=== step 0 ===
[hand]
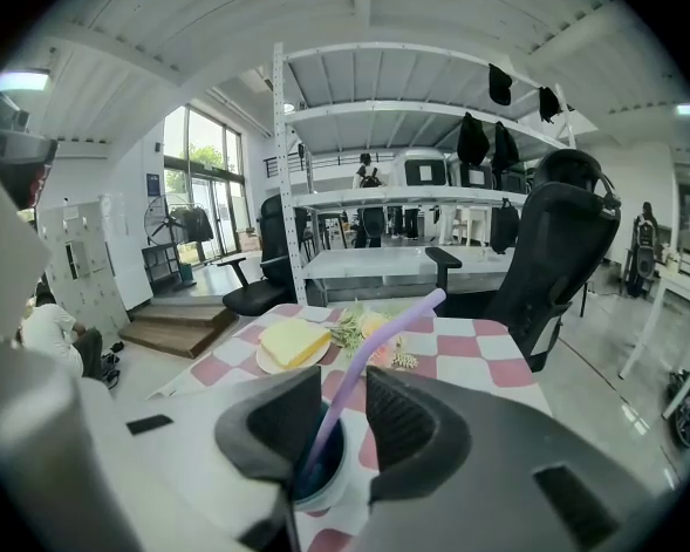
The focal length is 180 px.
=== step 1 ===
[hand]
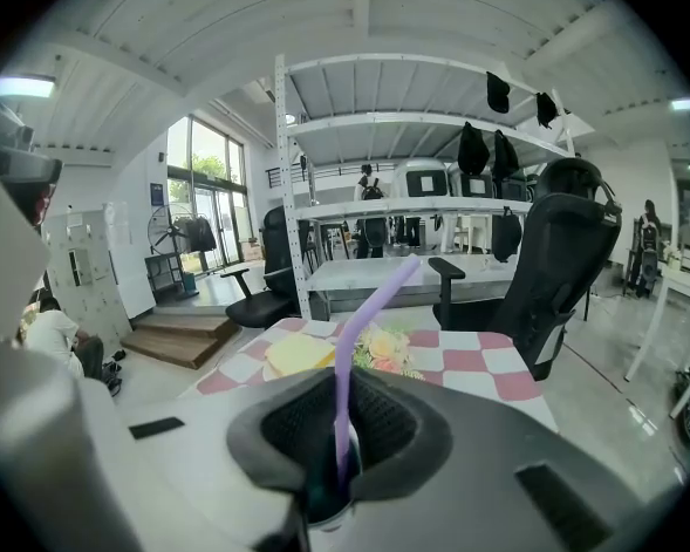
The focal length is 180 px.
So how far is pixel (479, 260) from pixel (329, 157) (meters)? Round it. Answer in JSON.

{"result_m": 1.3}

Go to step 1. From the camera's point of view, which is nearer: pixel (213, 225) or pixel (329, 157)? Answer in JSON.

{"result": "pixel (329, 157)"}

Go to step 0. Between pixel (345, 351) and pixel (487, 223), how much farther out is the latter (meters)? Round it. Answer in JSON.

{"result_m": 2.5}

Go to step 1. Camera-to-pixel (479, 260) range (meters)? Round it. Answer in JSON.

{"result_m": 1.1}

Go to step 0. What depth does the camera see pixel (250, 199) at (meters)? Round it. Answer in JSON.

{"result_m": 5.5}

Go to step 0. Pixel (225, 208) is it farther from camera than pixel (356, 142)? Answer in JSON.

{"result": true}

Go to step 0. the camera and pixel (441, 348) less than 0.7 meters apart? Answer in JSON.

{"result": true}

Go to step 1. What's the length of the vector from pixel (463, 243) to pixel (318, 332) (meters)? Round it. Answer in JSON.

{"result_m": 4.3}

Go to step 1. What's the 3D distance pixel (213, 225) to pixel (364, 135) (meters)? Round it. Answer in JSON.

{"result_m": 5.0}

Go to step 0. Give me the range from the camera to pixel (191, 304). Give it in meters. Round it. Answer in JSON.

{"result_m": 1.7}

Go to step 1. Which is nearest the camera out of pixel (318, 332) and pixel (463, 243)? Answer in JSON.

{"result": "pixel (318, 332)"}

